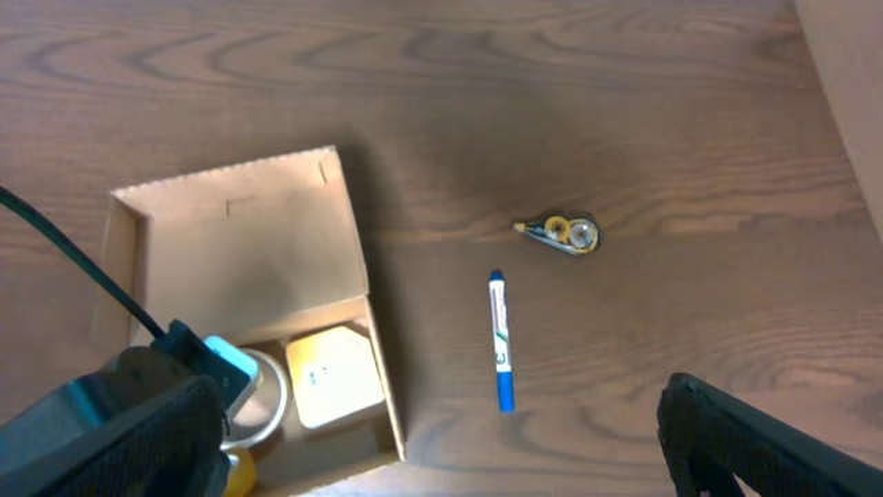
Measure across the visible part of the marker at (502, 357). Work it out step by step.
Physical span ≈ 14.4 cm
Edges: (495, 271), (507, 411)
Span in the image = √((507 − 495)² + (411 − 271)²) = 141 px
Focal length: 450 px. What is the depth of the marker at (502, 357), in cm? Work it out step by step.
Depth = focal length × physical span ÷ span in the image = 450 × 14.4 ÷ 141 = 46.0 cm
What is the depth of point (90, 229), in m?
0.472
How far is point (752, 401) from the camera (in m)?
0.470
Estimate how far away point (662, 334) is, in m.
0.483
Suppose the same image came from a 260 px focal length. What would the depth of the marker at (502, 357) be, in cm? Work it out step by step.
Depth = focal length × physical span ÷ span in the image = 260 × 14.4 ÷ 141 = 26.6 cm
